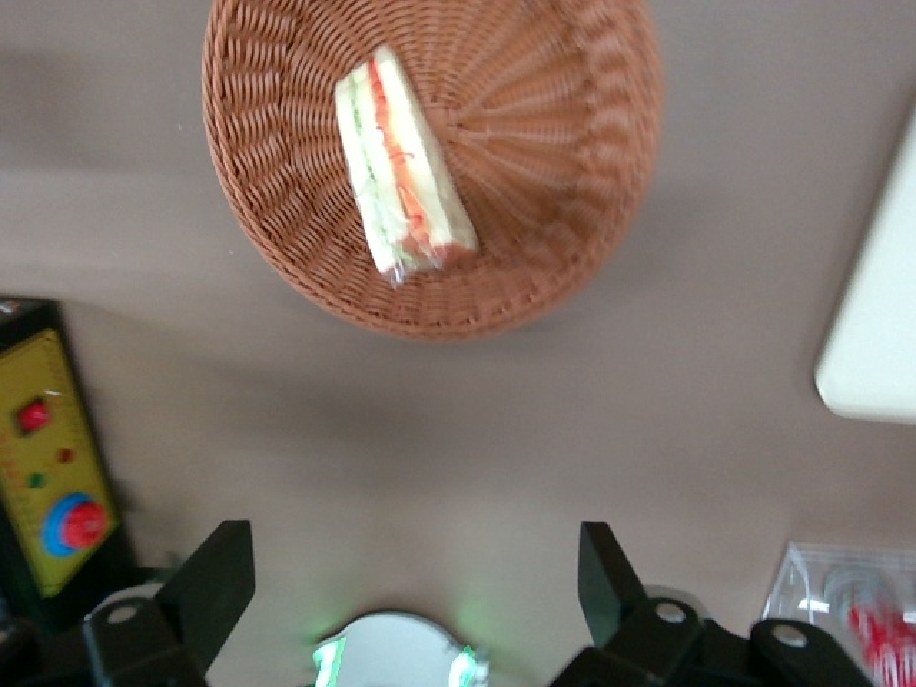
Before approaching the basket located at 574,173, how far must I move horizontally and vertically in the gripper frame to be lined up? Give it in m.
Move the gripper 0.095m right and 0.139m up.
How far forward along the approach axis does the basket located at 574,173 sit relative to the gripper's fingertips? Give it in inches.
Estimated 10.4in.
